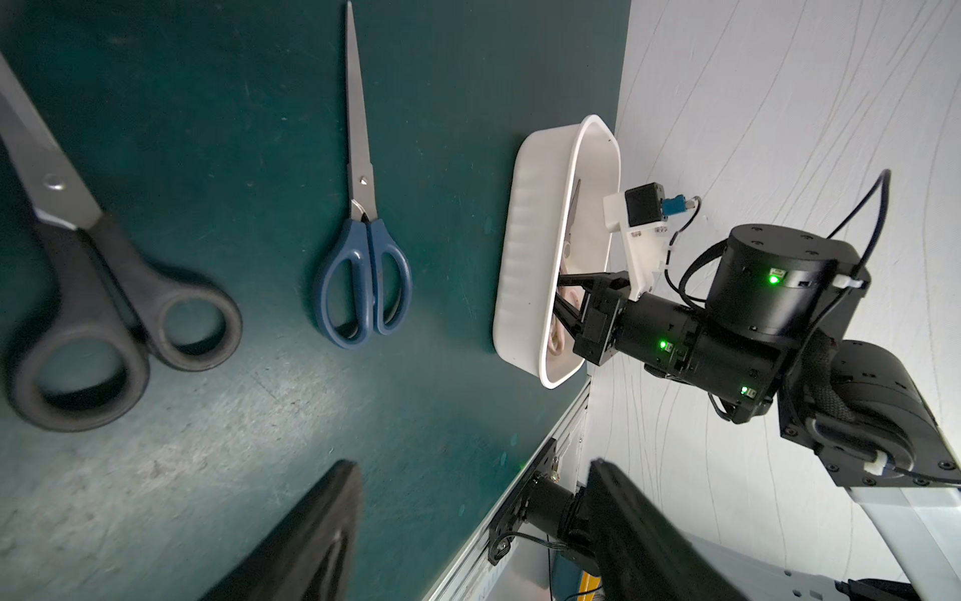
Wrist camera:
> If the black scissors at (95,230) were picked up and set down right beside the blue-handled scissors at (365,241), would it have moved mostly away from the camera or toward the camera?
away from the camera
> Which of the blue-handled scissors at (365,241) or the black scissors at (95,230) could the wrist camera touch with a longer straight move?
the blue-handled scissors
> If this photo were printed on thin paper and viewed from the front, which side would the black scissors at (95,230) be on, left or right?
left
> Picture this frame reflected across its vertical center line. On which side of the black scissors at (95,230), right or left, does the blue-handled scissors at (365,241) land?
left
